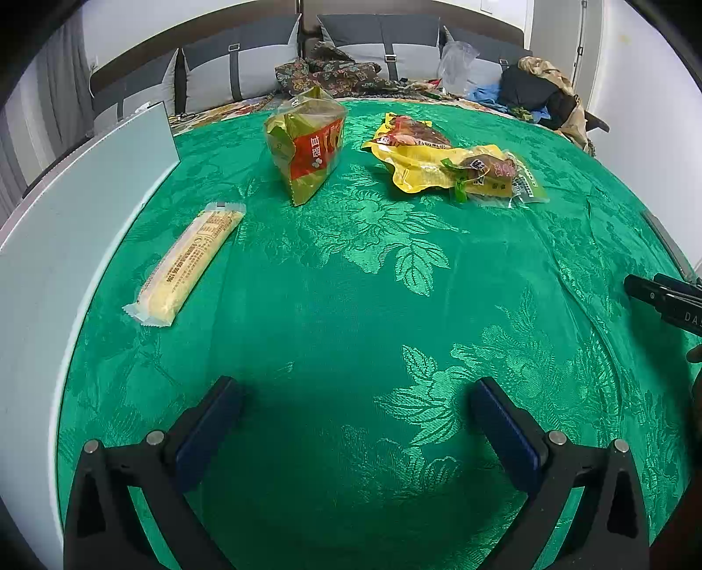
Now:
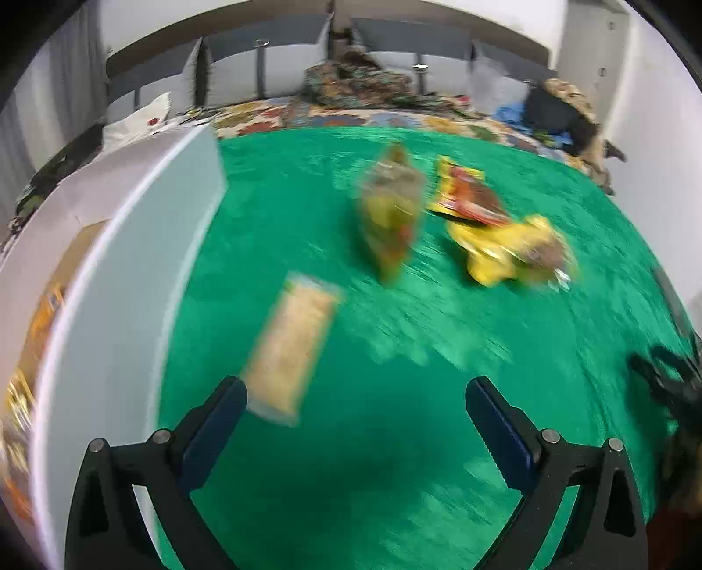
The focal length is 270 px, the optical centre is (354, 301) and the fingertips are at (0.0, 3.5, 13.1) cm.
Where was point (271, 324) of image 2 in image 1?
[173, 244]
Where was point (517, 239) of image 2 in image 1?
[458, 156]
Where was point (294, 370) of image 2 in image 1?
[176, 274]
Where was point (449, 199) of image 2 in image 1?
[383, 136]
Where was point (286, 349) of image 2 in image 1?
[175, 258]
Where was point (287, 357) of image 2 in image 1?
[173, 264]
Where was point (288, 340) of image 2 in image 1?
[179, 251]
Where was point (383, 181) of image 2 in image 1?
[290, 108]
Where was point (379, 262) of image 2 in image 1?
[287, 183]
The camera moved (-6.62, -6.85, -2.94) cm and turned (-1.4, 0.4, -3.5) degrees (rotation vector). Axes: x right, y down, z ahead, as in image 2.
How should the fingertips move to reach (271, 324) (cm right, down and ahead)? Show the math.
Match in image 1: (173, 244)
Lens distortion: too large to triangulate
Depth by eye ~ 18.2 cm
Right of the camera ~ -5.8 cm
Down from the camera ~ 1.6 cm
Offset = (right, down, depth) - fingertips = (-5.8, 1.6, 18.2) - (0.0, 3.5, 13.1) = (-5.8, -1.9, 5.1) cm
If I closed now, would that point be between the fingertips? no
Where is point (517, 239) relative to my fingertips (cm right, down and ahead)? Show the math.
Match in image 1: (458, 156)
Lens distortion: too large to triangulate
Depth by eye ~ 22.6 cm
Right of the camera ~ 16.1 cm
Down from the camera ~ -6.1 cm
Offset = (right, down, depth) - fingertips = (16.1, -6.1, 22.6) - (0.0, 3.5, 13.1) = (16.1, -9.6, 9.5) cm
If I closed now, would that point be between the fingertips? no
